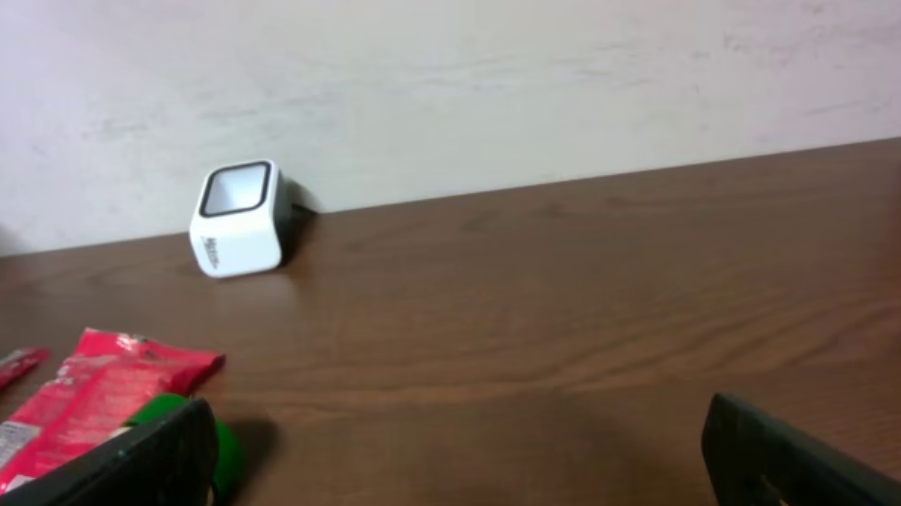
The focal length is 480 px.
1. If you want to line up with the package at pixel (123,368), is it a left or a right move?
left
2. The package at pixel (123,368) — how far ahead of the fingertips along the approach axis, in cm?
20.5cm
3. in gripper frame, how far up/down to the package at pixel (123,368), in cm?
down by 13.7cm
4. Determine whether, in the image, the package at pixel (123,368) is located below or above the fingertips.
above
